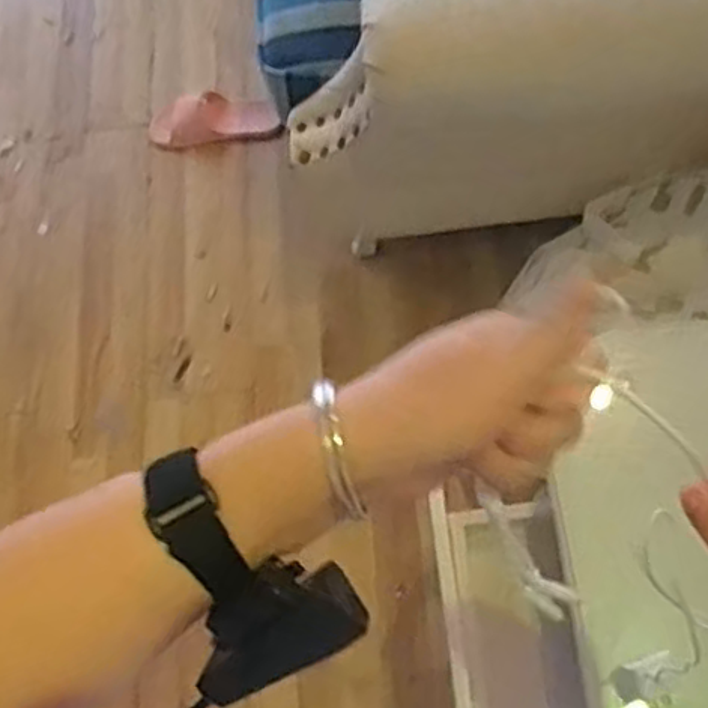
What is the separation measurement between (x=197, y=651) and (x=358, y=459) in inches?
49.70

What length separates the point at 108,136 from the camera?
1.868 meters

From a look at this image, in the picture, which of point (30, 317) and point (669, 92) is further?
point (30, 317)

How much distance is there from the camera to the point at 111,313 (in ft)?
5.657

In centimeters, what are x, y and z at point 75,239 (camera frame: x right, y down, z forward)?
(-54.1, -21.8, 179.4)

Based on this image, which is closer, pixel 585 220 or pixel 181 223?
pixel 585 220

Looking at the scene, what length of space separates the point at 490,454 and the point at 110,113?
67.83 inches

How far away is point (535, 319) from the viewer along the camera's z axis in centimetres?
34.8

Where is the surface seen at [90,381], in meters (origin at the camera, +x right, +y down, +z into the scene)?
(-0.478, 0.053, 1.655)

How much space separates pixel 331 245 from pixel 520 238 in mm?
343

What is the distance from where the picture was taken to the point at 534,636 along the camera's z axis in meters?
0.985

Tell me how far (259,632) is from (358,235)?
1.330 m

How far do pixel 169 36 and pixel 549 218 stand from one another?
931 mm

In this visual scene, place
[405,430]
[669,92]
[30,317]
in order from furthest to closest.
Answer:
[30,317], [669,92], [405,430]

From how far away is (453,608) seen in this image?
0.956 metres

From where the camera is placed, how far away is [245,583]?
0.351 meters

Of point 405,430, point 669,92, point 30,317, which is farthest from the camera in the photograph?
point 30,317

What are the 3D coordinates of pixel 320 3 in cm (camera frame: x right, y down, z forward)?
(-4.6, -51.0, 135.4)

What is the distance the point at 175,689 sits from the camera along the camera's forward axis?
1436 millimetres

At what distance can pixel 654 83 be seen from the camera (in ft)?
4.190

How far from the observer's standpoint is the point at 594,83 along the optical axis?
133.1 cm

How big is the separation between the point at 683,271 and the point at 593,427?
17.96 inches

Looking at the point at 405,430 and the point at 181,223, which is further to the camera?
the point at 181,223
